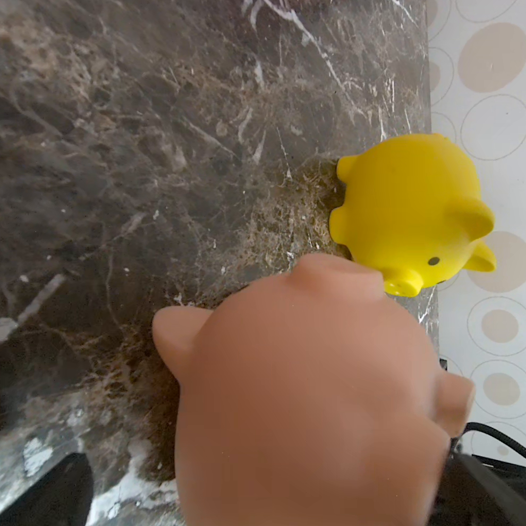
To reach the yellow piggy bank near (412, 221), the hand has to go right.
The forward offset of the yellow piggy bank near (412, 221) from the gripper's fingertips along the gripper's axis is 0.170 meters.
